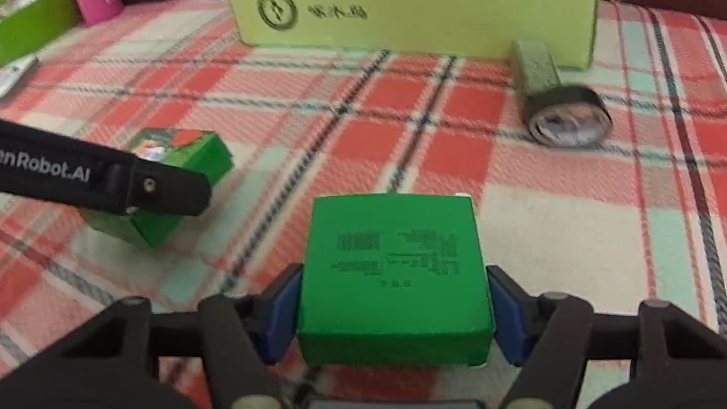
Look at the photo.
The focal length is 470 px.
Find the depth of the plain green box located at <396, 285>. 0.128 m
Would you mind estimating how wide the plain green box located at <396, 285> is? 0.053 m
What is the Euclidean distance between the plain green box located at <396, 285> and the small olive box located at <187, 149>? 0.122 m
